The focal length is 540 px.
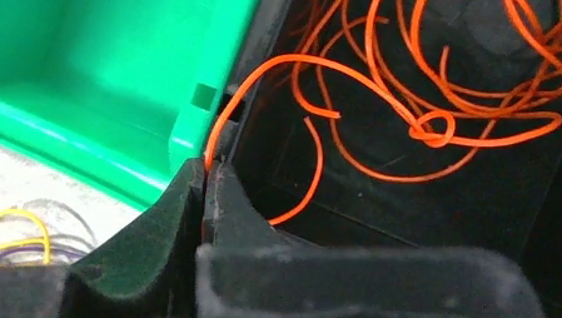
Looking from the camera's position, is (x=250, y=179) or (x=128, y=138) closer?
(x=250, y=179)

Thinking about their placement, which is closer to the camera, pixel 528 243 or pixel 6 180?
pixel 528 243

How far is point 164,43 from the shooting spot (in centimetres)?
23.6

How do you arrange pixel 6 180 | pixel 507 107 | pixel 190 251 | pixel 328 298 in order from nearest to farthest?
pixel 328 298 → pixel 190 251 → pixel 507 107 → pixel 6 180

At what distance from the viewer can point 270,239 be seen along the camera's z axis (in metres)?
0.092

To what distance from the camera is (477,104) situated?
21.2 centimetres

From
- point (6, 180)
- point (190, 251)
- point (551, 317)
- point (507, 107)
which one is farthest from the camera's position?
point (6, 180)

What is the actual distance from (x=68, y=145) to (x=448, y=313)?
0.634 feet

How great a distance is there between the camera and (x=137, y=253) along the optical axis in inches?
3.23

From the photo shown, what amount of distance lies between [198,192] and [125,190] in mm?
102

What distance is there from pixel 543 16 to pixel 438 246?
3.74 inches

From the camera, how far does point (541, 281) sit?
0.191 meters

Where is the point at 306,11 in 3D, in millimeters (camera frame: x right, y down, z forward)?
(8, -46, 168)

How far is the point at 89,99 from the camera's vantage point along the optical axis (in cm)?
24.2

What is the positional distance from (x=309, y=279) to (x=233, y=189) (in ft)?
0.277

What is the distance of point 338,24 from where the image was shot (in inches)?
8.52

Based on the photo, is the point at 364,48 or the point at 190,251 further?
the point at 364,48

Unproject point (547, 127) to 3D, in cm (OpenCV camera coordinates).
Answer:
(8.8, -1.1, 18.8)

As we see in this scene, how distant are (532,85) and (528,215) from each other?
0.162ft

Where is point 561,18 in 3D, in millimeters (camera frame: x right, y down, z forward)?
(101, -51, 201)

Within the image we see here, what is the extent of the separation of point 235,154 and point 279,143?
0.057 metres

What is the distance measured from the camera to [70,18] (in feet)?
0.799

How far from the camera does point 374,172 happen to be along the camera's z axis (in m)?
0.222
